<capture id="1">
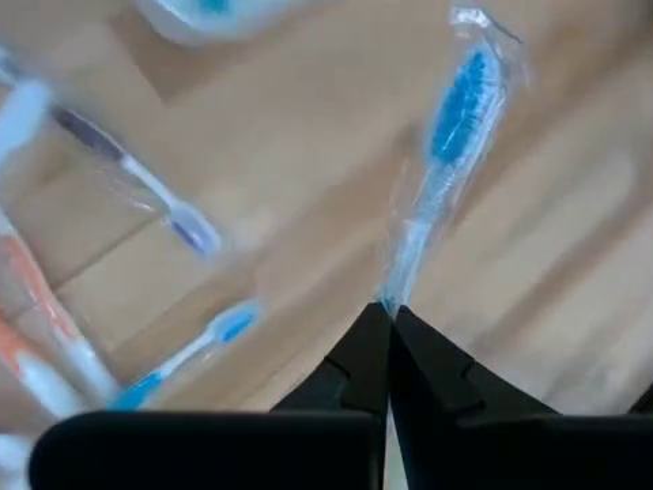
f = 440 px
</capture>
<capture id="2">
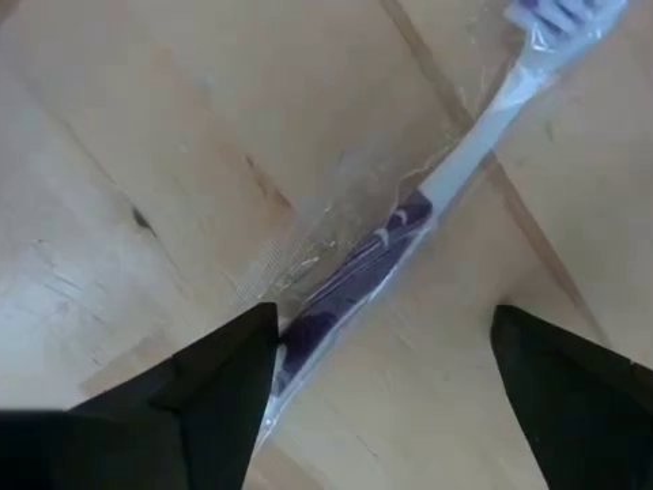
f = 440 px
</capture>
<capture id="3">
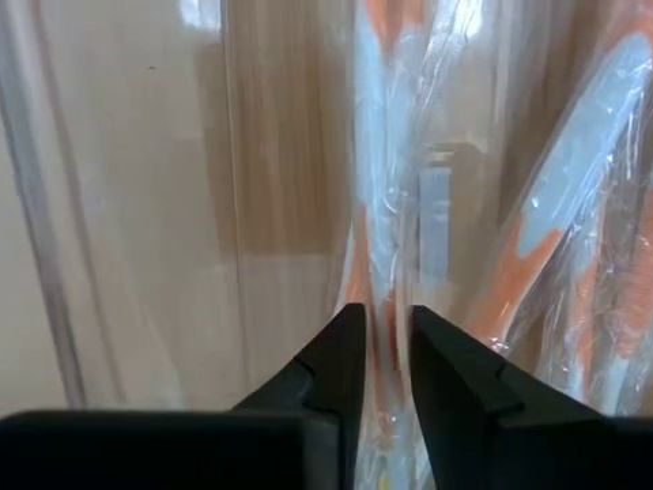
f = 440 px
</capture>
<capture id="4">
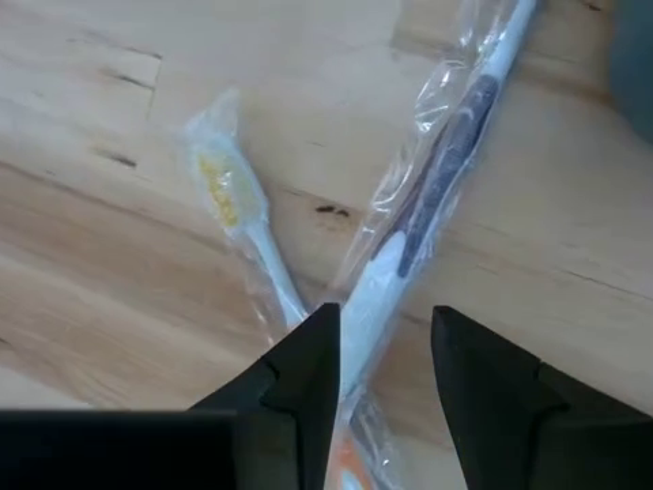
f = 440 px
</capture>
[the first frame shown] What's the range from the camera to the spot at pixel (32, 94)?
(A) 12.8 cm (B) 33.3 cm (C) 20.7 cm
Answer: (C) 20.7 cm
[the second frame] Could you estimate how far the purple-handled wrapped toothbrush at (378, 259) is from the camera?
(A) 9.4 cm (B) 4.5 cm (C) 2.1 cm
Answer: (A) 9.4 cm
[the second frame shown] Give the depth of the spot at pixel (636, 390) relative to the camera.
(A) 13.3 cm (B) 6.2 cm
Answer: (B) 6.2 cm
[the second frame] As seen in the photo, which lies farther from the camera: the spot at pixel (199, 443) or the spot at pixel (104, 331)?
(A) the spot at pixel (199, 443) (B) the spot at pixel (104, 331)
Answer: (B) the spot at pixel (104, 331)
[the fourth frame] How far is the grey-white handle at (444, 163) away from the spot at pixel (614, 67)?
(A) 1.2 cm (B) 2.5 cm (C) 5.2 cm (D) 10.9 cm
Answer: (C) 5.2 cm
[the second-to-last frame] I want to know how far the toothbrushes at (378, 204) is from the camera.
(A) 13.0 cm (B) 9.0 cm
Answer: (A) 13.0 cm
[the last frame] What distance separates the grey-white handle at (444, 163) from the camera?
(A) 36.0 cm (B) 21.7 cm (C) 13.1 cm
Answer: (C) 13.1 cm
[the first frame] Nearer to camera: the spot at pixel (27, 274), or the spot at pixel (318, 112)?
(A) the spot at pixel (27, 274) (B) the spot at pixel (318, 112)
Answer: (A) the spot at pixel (27, 274)
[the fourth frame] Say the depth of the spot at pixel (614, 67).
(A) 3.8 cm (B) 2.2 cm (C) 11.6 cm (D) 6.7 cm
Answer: (C) 11.6 cm
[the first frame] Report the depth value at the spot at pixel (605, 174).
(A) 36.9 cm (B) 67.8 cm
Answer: (A) 36.9 cm
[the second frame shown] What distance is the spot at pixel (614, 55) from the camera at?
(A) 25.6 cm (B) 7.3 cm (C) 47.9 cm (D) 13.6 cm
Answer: (B) 7.3 cm
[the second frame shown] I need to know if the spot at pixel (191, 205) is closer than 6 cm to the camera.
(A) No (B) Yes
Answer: (A) No
